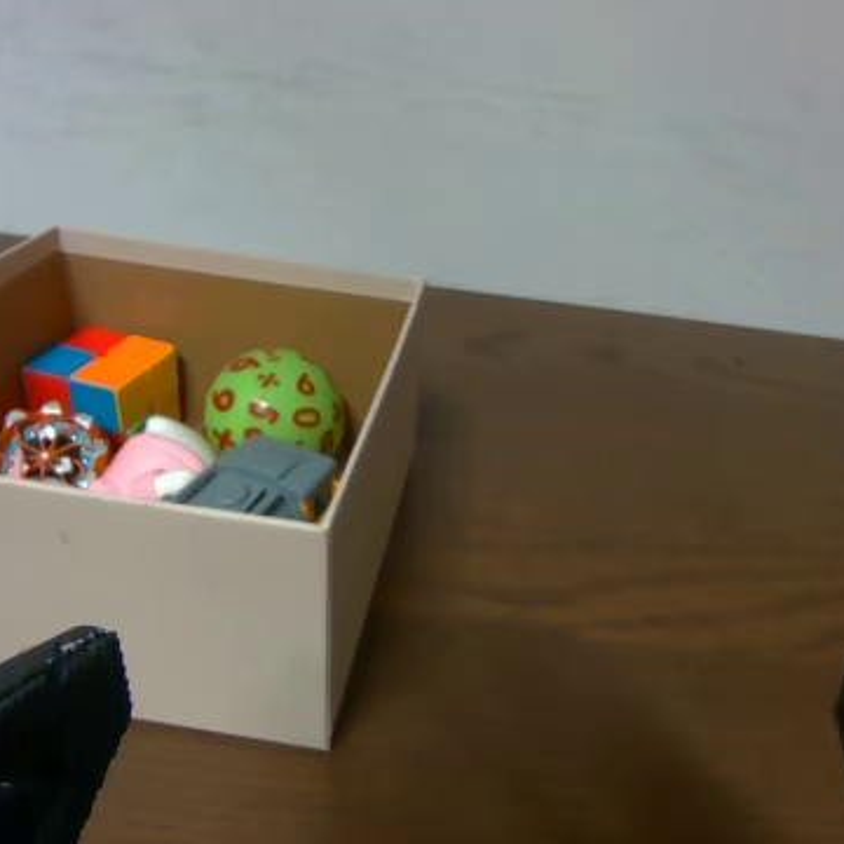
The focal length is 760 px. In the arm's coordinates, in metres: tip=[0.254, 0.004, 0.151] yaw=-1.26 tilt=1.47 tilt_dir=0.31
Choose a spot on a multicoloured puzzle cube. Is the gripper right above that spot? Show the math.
Multicoloured puzzle cube: pixel (104, 373)
Spot straight below the gripper: below the picture
Gap right in the picture: about -0.166 m
Gap up in the picture: about 0.241 m
Picture right, in the arm's axes = (cos(yaw), sin(yaw)) = (cos(-1.26), sin(-1.26)) = (0.306, -0.952)
Picture up, in the arm's axes = (-sin(yaw), cos(yaw)) = (0.952, 0.306)
Move = gap right * picture right + gap up * picture up = -0.166 * (0.306, -0.952) + 0.241 * (0.952, 0.306) = (0.179, 0.232) m
New position = tip + move = (0.254, 0.004) + (0.179, 0.232) = (0.433, 0.236) m
Distance to move = sqrt(0.179^2 + 0.232^2) = 0.293 m
Lined up (within 0.02 m)? 0.293 >= 0.02, so no
